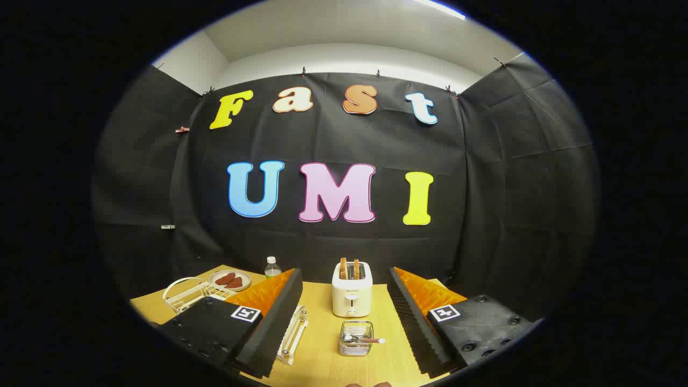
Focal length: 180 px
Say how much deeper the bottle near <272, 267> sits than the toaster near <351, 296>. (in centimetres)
Approximately 9.3 cm

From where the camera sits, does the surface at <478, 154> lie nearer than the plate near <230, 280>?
No

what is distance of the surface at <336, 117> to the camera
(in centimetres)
Approximately 81.7 cm

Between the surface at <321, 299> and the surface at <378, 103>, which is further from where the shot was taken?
The surface at <378, 103>

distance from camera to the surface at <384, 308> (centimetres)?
Approximately 51.4 cm

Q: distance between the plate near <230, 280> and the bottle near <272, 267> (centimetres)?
Approximately 30.8 cm

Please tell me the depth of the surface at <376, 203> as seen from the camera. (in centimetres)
Approximately 82.4 cm

